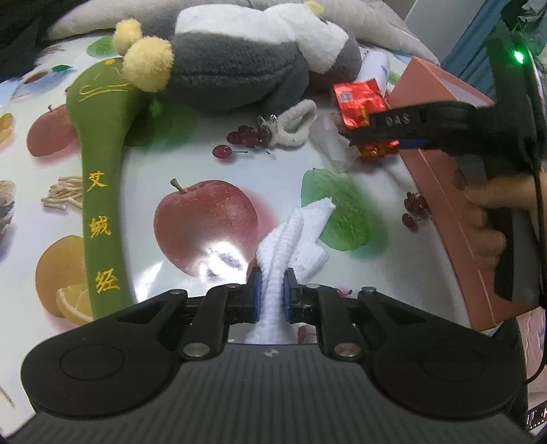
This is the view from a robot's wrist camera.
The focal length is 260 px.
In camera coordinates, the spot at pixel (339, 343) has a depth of 6.2 cm.
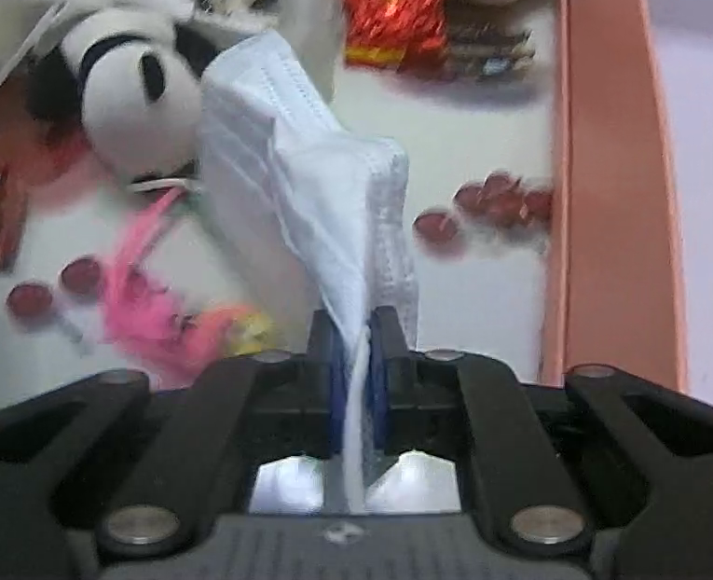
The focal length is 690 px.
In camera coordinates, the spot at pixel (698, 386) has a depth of 26.3 cm.
